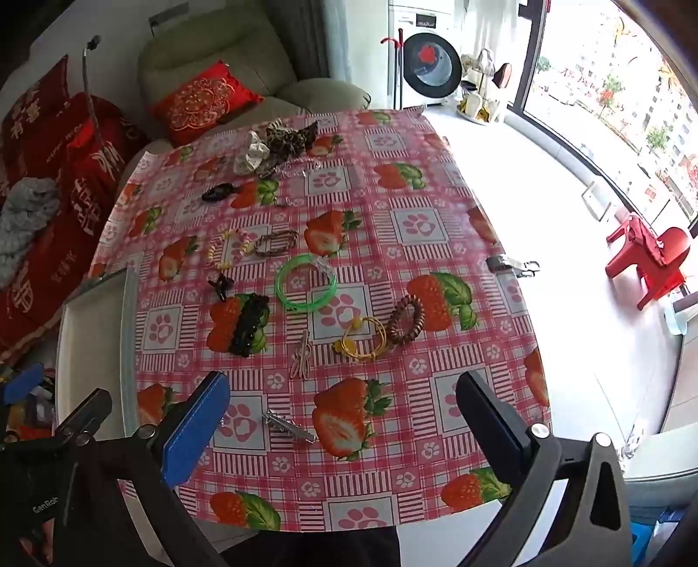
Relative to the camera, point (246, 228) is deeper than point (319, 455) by 149 mm.
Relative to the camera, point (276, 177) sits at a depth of 447 mm.
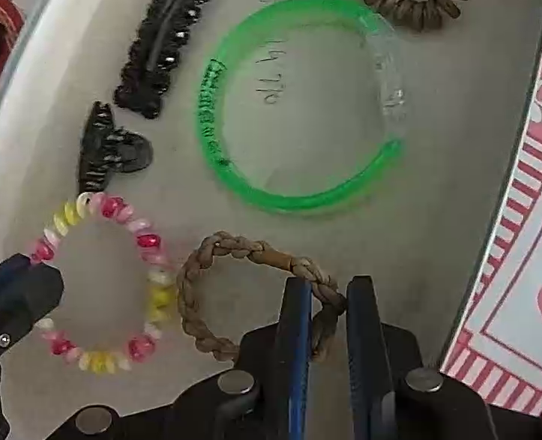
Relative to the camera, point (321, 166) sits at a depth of 154 mm.
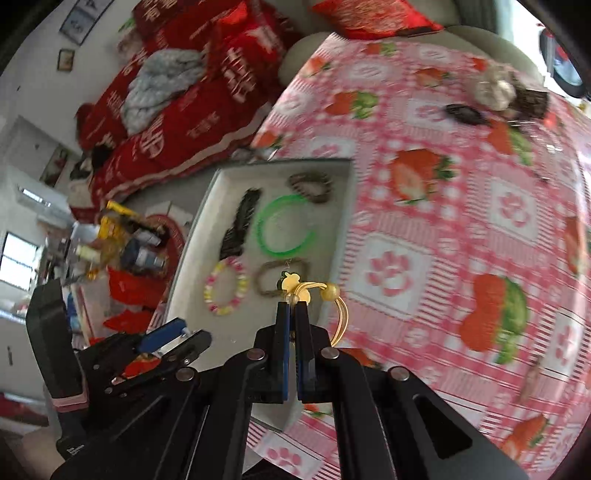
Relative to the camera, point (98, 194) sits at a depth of 1503 mm.
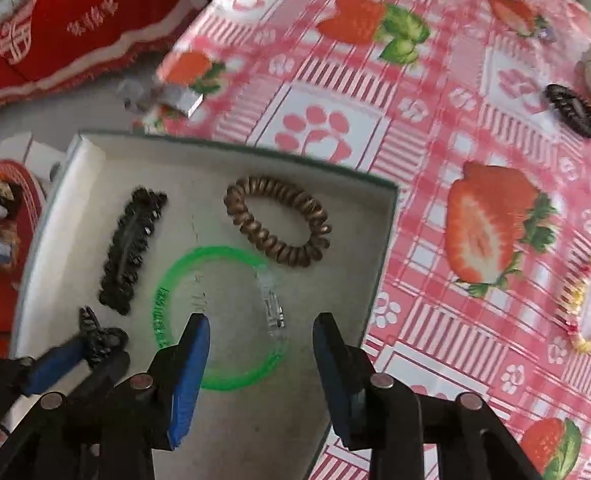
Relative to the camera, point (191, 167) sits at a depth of 177 mm.
